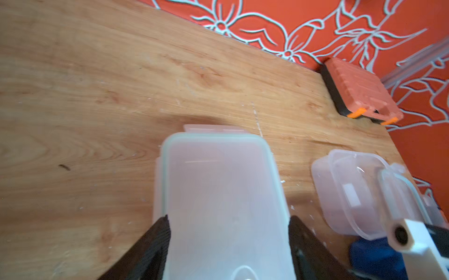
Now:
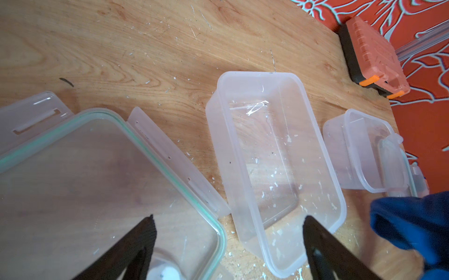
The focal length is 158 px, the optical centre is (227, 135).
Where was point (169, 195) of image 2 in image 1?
hidden
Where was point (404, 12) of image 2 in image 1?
[378, 48]
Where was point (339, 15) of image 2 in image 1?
[318, 57]
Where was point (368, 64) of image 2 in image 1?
[351, 99]
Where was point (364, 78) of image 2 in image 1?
[350, 112]
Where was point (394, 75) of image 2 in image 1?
[382, 104]
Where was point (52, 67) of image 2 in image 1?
[54, 156]
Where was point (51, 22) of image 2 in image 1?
[57, 118]
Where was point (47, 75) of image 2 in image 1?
[49, 164]
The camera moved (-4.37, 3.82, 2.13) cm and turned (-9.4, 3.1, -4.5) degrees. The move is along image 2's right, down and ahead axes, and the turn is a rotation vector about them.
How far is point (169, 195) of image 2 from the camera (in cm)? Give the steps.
In image 1: hidden, so can't triangulate
Depth ~ 16.7 cm
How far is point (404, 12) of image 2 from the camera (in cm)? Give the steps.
In image 1: (378, 48)
Lens distortion: small, but non-square pixels can throw off triangulation
Depth ~ 47.5 cm
